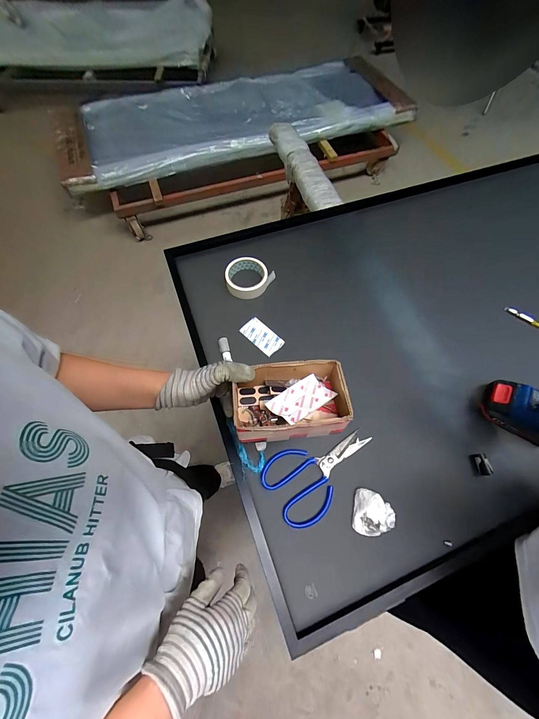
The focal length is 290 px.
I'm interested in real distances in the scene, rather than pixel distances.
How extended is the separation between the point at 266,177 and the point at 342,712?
2735 mm

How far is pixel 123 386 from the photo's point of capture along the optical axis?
37.7 cm

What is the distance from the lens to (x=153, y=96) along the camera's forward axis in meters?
1.883

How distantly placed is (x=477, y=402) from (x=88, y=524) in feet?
2.089

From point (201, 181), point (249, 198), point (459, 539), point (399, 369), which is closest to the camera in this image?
point (459, 539)

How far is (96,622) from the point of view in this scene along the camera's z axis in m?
0.226

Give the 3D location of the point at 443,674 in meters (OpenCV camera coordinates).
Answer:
(0.636, 1.151, 1.045)

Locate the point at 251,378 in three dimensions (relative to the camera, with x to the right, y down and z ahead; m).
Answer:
(-0.023, 0.024, 0.369)

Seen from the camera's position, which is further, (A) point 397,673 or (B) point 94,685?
(A) point 397,673

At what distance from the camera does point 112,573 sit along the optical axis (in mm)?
255

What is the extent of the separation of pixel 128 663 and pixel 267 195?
2.494 meters

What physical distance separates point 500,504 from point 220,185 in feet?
6.672

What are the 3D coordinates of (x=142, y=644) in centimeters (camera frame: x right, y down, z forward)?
(-13.1, 29.4, 29.5)

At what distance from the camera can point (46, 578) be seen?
0.204m

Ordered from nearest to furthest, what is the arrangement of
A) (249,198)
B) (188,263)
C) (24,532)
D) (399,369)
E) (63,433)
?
1. (24,532)
2. (63,433)
3. (399,369)
4. (188,263)
5. (249,198)

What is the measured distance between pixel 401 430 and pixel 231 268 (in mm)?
498

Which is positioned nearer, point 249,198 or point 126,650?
point 126,650

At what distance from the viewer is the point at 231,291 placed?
629 millimetres

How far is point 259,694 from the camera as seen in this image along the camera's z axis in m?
1.017

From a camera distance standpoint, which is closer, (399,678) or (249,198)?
(399,678)

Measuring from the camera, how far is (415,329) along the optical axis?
0.623 meters

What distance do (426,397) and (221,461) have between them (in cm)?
98.1

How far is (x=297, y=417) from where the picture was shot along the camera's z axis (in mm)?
350
